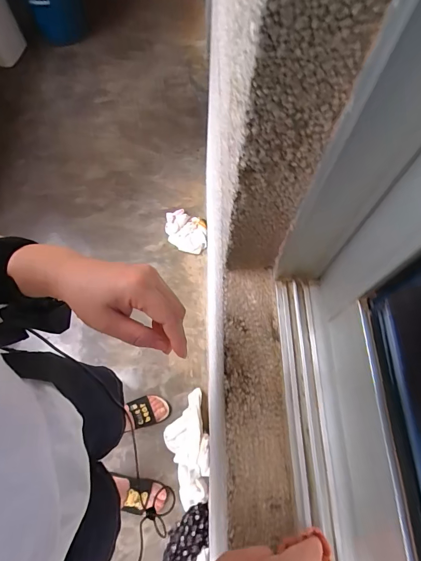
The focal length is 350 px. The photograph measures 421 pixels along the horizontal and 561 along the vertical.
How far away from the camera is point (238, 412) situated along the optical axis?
0.354 meters

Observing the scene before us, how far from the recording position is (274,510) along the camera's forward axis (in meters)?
0.322

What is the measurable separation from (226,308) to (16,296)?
0.216 m

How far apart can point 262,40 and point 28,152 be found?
1.708m

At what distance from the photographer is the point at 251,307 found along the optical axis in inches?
15.61

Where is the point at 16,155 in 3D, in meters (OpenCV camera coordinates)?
(-0.895, -0.576, 1.603)

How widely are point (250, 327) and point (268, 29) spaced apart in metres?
0.283

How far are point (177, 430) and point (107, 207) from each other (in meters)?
0.968

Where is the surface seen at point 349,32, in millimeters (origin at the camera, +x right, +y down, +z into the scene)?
(66, -118, 165)

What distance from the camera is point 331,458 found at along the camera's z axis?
13.53 inches

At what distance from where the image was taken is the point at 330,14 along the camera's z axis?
15.8 cm

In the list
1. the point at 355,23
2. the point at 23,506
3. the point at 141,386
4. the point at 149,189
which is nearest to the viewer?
the point at 355,23

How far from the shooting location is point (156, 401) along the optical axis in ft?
3.899

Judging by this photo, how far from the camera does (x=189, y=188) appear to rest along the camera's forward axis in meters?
1.628

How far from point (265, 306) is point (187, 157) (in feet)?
4.504

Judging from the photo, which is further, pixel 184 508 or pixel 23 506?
pixel 184 508

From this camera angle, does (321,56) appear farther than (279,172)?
No

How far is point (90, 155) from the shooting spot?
1.541 metres

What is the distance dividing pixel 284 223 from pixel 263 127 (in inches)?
4.60

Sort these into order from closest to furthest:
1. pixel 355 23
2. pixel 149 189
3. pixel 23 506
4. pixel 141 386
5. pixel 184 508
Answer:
1. pixel 355 23
2. pixel 23 506
3. pixel 184 508
4. pixel 141 386
5. pixel 149 189

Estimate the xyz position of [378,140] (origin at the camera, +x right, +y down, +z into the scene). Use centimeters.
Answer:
(9.9, -8.3, 20.6)

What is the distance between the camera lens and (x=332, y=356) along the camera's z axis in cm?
37.3

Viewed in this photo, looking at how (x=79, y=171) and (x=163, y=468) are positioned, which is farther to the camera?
(x=79, y=171)
